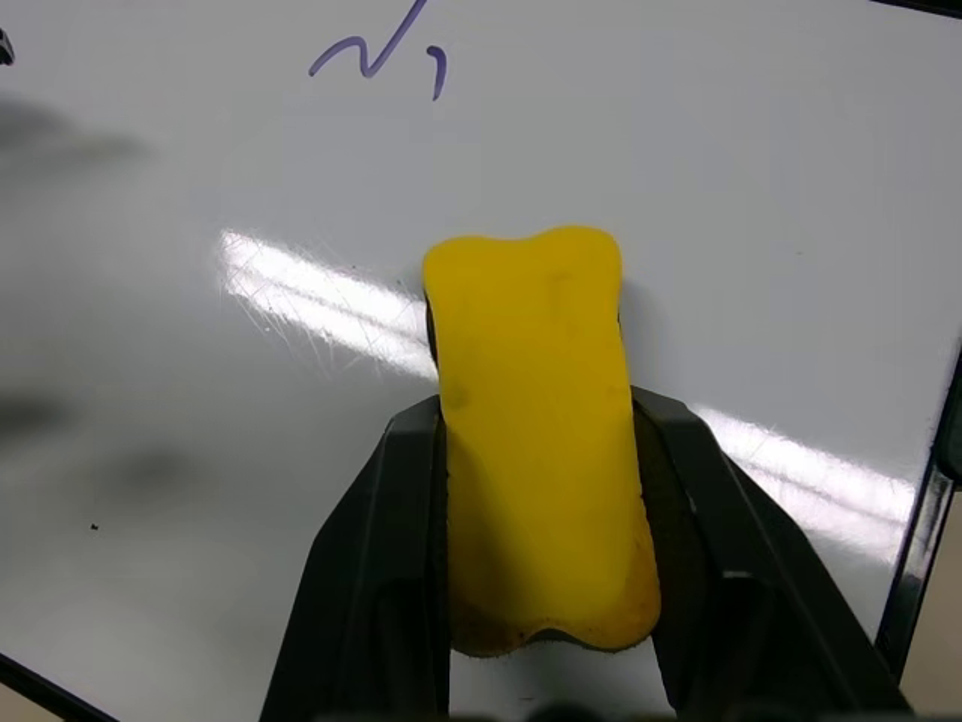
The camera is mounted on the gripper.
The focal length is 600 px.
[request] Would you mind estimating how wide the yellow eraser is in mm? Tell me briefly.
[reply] To fit around the yellow eraser, the fingers should spread 28 mm.
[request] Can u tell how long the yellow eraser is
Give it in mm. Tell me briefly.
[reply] In real life, the yellow eraser is about 62 mm long.
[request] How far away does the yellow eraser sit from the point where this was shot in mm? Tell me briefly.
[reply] Along the camera's viewing axis, the yellow eraser is 82 mm out.
